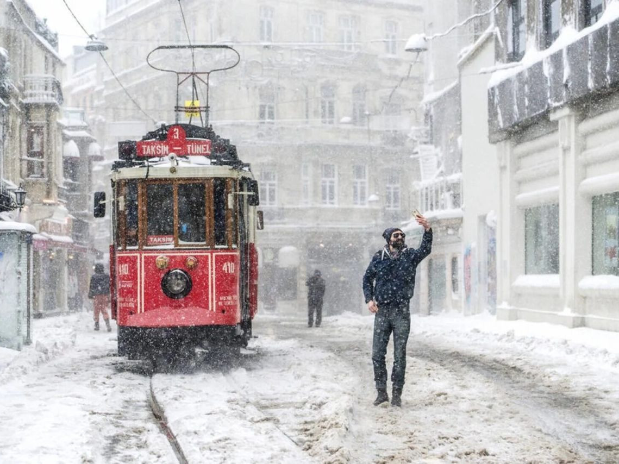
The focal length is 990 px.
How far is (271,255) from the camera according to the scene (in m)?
49.7

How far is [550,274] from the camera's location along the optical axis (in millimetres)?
21379

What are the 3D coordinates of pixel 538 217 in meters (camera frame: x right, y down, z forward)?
(5.19, -0.34, 22.32)

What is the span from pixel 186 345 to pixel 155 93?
4015 cm

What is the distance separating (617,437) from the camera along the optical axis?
8.04 metres

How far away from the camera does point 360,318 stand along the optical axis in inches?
1330

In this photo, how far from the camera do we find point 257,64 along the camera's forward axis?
50.9 m

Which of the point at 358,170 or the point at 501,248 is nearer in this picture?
the point at 501,248

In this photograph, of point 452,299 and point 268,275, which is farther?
point 268,275

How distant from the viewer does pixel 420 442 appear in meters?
7.77

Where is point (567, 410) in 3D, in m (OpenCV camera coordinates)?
(2.49, 1.72, 9.49)

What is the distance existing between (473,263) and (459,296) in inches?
130

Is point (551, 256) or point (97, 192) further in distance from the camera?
point (551, 256)

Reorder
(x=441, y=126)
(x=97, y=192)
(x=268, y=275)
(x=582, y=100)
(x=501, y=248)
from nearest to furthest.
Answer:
(x=97, y=192), (x=582, y=100), (x=501, y=248), (x=441, y=126), (x=268, y=275)

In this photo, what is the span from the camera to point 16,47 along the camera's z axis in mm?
35462

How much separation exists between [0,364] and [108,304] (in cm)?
1212

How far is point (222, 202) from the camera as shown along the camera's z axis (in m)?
14.0

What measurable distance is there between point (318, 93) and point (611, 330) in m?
35.5

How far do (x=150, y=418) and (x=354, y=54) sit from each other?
4447 centimetres

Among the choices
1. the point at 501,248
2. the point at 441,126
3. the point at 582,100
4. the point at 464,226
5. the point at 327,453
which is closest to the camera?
the point at 327,453

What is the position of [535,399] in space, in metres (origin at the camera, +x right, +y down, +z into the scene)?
(2.36, 1.75, 10.31)

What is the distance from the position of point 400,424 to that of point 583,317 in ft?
37.2

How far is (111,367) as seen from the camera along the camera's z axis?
1480 centimetres
